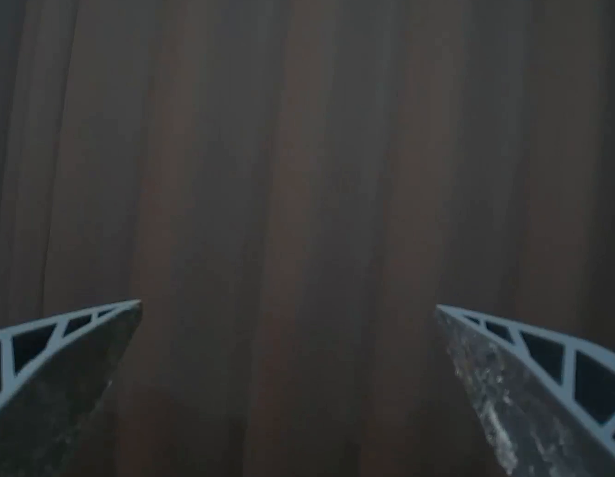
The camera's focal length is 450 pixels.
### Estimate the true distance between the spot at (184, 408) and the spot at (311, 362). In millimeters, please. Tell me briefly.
The estimated distance from the spot at (311, 362) to the spot at (184, 408) is 281 millimeters.

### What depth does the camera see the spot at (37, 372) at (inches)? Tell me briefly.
The camera sees the spot at (37, 372) at a depth of 2.9 inches.

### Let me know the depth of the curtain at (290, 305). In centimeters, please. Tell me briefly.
From the lens, the curtain at (290, 305) is about 82.6 centimeters away.

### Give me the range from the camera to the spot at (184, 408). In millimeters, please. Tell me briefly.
From where the picture was taken, the spot at (184, 408) is about 893 millimeters away.

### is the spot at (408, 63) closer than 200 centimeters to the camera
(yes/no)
Yes.

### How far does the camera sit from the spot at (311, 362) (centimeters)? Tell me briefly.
The distance from the camera to the spot at (311, 362) is 83.1 centimeters.

